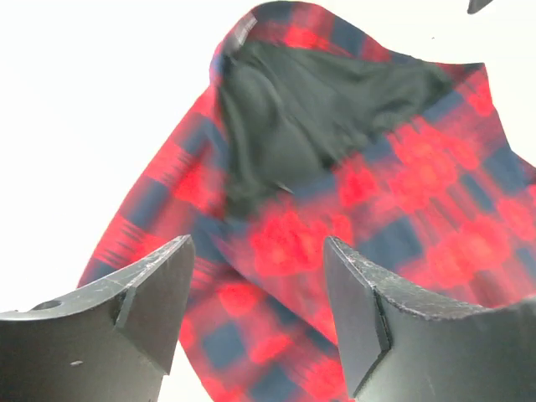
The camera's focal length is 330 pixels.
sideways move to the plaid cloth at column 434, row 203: 161 millimetres to the right
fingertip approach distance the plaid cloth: 114 millimetres
